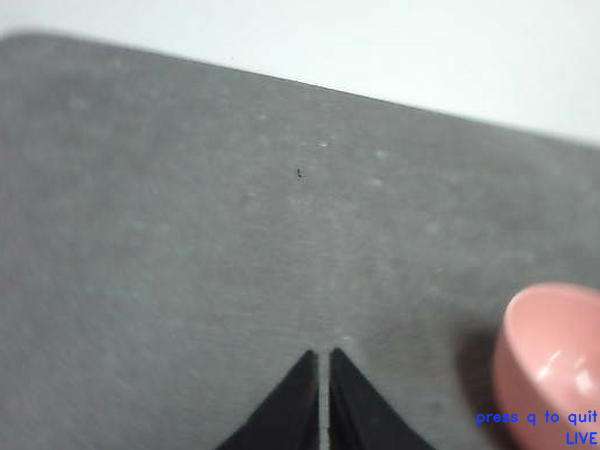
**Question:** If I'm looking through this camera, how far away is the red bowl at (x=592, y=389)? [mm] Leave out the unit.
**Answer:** 307

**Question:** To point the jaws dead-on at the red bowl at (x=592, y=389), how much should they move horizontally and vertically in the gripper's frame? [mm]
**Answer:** 155 to the right and 118 down

